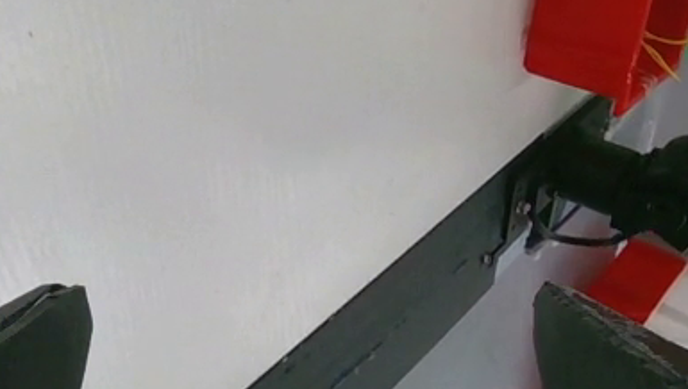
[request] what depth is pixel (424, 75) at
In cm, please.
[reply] 46 centimeters.
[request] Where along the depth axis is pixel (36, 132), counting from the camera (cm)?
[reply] 26 centimeters.
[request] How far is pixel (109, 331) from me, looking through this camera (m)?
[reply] 0.33 meters.
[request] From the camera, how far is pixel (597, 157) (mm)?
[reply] 677 millimeters.
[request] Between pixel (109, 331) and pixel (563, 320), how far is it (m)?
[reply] 0.24 meters.
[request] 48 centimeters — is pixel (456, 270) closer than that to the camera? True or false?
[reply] False.
